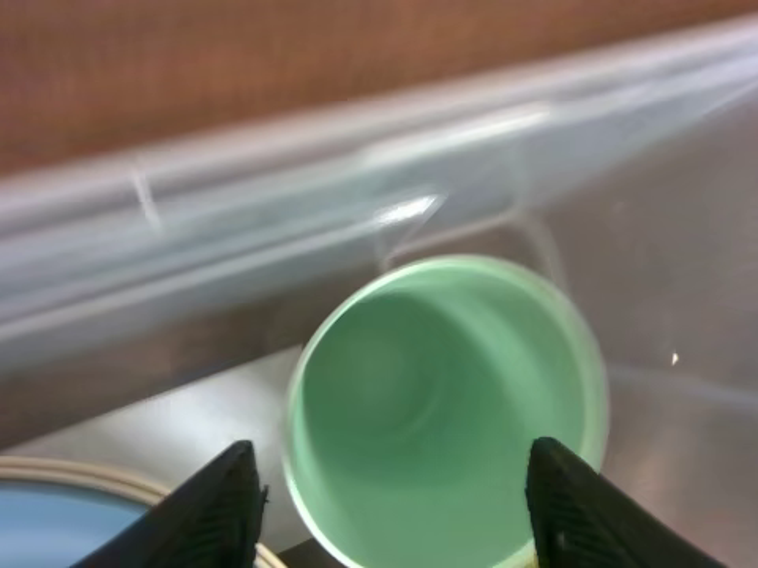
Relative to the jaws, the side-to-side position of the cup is 1.1 cm to the right.
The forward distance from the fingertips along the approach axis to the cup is 8.5 cm.
